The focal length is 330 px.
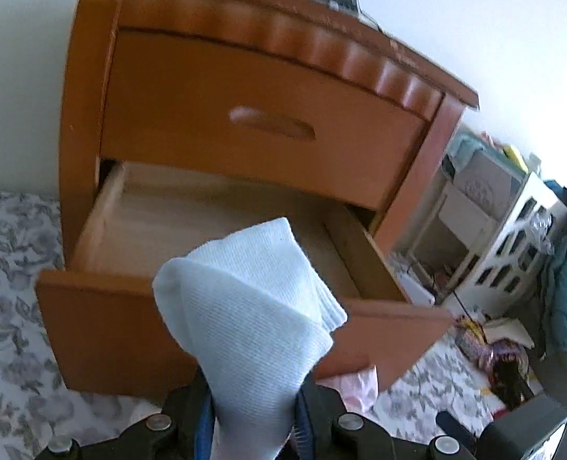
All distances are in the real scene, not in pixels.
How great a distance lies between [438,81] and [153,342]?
1.330 feet

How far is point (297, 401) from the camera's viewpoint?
3.38 inches

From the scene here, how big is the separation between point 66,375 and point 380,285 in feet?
1.221

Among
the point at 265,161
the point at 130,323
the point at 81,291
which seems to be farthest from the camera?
the point at 265,161

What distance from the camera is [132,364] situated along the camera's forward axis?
221 mm

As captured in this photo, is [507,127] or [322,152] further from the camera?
[507,127]

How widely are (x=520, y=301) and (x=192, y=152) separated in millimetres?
1090

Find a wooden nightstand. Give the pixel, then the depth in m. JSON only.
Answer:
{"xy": [251, 90], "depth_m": 0.317}

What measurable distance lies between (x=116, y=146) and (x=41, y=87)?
18.36 inches

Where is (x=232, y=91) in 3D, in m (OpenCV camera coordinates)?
(-0.050, -0.146, 0.313)

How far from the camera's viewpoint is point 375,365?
0.306 m

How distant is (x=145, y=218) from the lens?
0.405m

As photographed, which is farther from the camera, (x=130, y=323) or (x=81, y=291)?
(x=130, y=323)

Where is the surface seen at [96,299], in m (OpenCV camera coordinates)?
(-0.119, 0.042, 0.178)

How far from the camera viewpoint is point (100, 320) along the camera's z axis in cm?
18.8

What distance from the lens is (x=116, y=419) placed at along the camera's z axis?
31.6 centimetres

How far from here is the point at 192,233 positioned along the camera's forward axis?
0.414 metres

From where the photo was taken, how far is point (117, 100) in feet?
0.931
